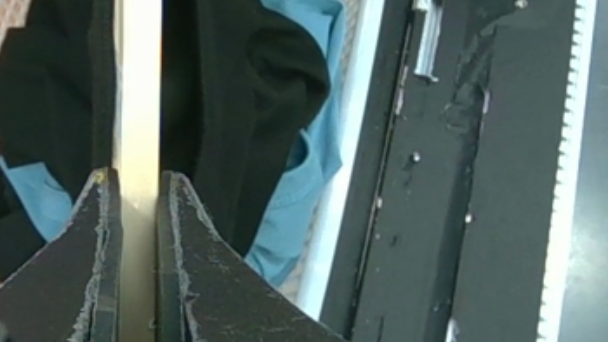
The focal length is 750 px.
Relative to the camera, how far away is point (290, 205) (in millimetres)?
419

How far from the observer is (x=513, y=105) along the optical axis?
0.59m

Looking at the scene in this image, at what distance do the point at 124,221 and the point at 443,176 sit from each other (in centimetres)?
47.9

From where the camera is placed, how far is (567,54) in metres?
0.60

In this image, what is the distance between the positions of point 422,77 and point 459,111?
0.121 feet

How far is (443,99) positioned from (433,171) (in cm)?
5.6

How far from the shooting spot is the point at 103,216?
0.11 m

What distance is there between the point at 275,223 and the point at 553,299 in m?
0.23

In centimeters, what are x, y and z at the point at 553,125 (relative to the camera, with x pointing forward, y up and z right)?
(58.7, 3.5, 17.5)

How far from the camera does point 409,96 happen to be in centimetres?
59.0

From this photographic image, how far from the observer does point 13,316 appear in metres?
0.08

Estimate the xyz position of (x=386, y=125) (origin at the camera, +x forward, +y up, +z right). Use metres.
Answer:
(0.587, 0.035, 0.059)

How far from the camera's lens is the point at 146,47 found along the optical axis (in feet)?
0.39

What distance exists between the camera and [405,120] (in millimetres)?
584

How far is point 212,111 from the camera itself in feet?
1.21

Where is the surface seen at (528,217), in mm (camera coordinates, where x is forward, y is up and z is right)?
(567, -31, 151)

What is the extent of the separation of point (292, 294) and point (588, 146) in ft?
0.84
